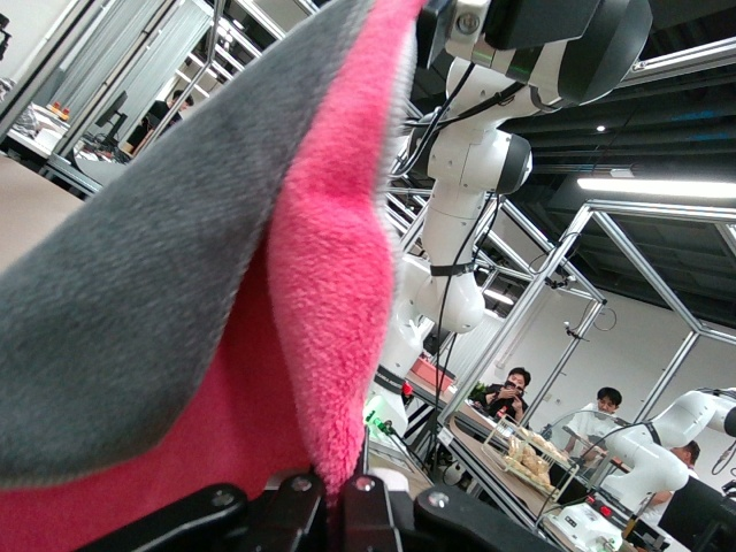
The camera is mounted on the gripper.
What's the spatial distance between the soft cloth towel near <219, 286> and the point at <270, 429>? Estimated: 1.9 in.
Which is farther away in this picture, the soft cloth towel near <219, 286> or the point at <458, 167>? The point at <458, 167>.
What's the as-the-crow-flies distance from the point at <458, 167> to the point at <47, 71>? Estimated: 44.7 in.
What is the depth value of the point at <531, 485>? It's 73.1 in away.
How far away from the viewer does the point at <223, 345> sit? I'd estimate 5.6 in.
